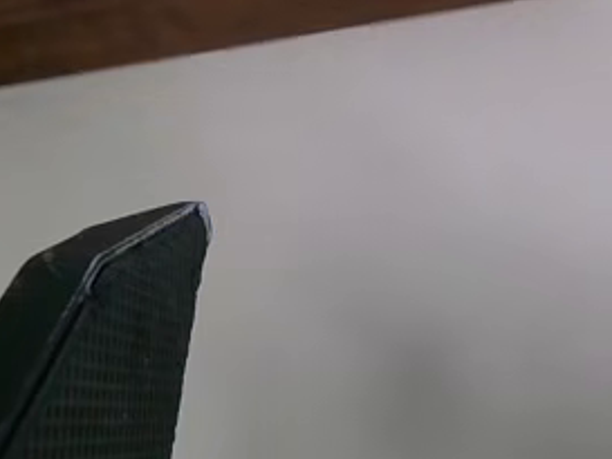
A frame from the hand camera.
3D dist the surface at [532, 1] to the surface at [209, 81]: 0.101 metres
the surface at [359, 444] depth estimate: 0.152 metres
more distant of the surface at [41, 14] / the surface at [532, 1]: The surface at [532, 1]
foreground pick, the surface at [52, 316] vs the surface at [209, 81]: The surface at [52, 316]
